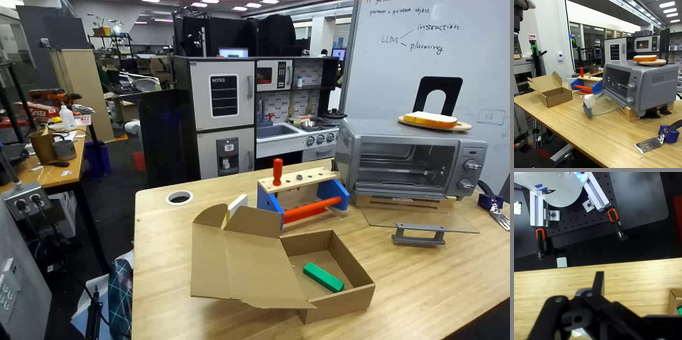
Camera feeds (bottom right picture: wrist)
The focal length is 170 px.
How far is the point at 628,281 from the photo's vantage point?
0.547 metres

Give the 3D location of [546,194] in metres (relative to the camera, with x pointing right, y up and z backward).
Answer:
(-0.132, 0.159, -0.465)

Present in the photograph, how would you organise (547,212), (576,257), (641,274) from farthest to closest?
1. (576,257)
2. (547,212)
3. (641,274)

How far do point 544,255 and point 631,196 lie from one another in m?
0.370

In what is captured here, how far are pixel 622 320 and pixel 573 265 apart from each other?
137.0cm

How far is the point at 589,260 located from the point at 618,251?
25.0 centimetres

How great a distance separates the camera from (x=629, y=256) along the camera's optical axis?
1350 millimetres

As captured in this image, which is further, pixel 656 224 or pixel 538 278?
pixel 656 224

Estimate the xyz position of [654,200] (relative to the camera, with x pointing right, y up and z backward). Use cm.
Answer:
(18.8, 18.4, -55.1)

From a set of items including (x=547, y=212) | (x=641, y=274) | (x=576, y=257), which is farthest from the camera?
(x=576, y=257)

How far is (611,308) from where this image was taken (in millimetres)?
93

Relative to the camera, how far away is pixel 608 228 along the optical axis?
0.597 m

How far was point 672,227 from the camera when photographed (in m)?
1.253

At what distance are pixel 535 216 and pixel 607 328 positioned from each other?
0.577 m

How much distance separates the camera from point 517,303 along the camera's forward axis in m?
0.641

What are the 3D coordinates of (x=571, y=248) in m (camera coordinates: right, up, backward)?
(-0.214, 0.064, -1.441)

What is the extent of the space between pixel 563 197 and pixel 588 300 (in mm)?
456

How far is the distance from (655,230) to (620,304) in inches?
50.52

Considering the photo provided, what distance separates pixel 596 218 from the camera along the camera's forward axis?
596 mm

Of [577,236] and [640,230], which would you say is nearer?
[577,236]

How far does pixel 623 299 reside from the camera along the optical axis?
1.829 ft

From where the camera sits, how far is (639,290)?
0.542m
